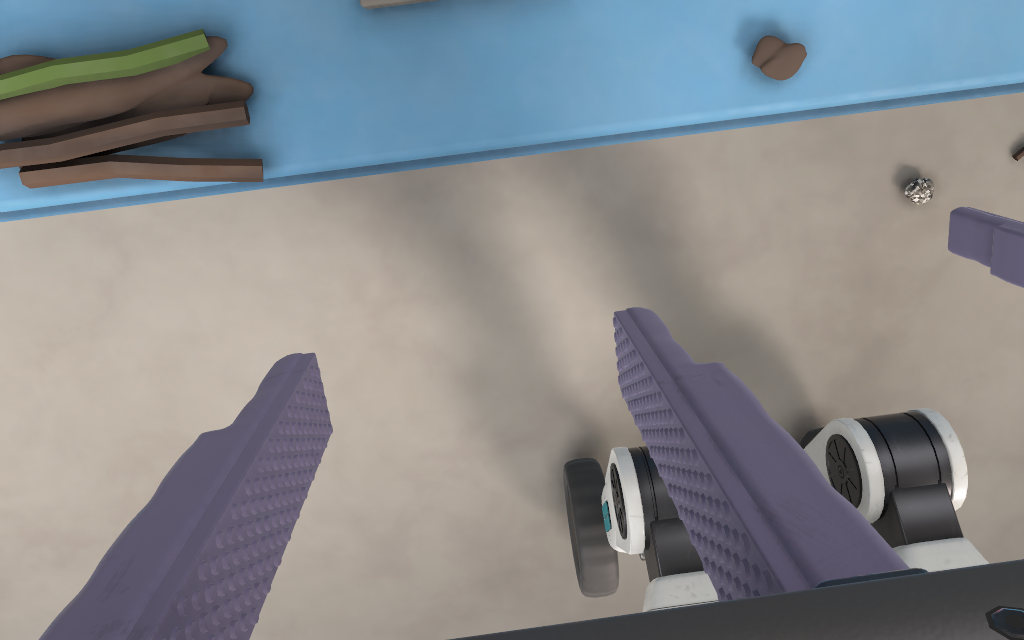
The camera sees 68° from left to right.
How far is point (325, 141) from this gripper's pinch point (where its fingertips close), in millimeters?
520

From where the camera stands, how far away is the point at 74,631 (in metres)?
0.10

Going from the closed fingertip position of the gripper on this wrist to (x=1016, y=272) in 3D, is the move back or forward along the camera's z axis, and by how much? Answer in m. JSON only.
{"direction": "forward", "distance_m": 0.145}

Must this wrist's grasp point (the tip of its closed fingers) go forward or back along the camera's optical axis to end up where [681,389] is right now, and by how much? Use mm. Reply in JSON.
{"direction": "back", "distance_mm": 58}

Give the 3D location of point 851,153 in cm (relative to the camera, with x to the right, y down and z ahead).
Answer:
(50.3, -24.7, 111.9)

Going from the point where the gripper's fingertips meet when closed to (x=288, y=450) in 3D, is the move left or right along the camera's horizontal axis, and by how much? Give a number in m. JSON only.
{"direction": "left", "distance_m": 0.038}

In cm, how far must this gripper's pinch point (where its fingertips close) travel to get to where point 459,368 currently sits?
99.6

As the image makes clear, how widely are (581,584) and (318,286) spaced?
59.4 cm

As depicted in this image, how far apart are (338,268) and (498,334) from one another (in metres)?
0.27

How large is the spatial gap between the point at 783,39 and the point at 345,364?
31.15 inches

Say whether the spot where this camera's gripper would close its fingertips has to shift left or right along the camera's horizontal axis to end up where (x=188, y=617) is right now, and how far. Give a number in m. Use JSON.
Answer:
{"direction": "left", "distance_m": 0.036}

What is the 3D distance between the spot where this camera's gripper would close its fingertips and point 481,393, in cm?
101.3

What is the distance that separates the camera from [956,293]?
3.928 ft

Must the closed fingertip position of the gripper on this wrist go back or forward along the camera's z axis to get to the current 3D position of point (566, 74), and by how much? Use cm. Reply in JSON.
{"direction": "forward", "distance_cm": 45.6}

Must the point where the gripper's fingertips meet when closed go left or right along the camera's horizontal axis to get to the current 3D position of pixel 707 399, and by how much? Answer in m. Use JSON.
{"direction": "right", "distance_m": 0.048}

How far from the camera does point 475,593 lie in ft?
4.38

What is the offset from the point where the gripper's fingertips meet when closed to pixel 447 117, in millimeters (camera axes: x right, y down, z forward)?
(-46, -194, 463)

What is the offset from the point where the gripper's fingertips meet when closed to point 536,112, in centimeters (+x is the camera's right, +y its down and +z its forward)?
(3.3, -19.9, 46.5)

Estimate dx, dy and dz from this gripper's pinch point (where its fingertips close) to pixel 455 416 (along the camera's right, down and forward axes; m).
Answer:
(-0.080, 0.142, 1.017)

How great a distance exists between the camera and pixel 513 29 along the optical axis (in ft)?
2.13
